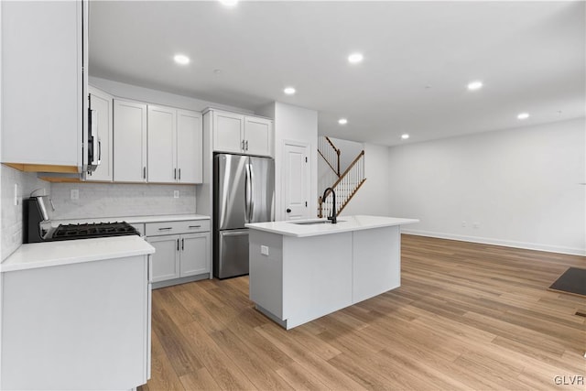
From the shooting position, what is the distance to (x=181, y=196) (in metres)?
4.45

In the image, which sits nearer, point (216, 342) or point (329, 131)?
point (216, 342)

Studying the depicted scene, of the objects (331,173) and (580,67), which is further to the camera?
(331,173)

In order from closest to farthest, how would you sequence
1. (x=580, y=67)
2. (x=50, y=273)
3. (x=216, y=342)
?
(x=50, y=273), (x=216, y=342), (x=580, y=67)

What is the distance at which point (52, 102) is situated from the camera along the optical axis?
1.47 meters

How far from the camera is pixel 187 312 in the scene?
2.97 metres

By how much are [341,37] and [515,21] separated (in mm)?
1492

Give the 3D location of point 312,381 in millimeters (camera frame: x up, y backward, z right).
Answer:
(-1212, -1863, 128)

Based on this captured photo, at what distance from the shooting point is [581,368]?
2.02 m

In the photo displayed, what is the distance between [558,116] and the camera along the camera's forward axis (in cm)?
562

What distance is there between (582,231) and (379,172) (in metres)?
4.71

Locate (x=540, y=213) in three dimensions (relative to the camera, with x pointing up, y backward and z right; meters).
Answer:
(-0.40, -6.22, 5.39)

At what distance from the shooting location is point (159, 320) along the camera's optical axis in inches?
109

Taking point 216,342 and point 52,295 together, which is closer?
point 52,295

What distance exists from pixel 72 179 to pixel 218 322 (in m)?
1.95

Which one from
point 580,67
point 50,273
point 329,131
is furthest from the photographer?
point 329,131

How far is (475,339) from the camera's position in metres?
2.44

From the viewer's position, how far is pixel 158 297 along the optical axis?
135 inches

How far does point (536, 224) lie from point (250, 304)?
6620 mm

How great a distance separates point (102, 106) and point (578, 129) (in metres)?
8.36

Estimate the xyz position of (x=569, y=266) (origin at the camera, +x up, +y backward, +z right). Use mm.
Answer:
(-1217, -4930, 4780)

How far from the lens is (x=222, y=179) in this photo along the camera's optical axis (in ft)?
13.5

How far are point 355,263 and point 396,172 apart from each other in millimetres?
6642
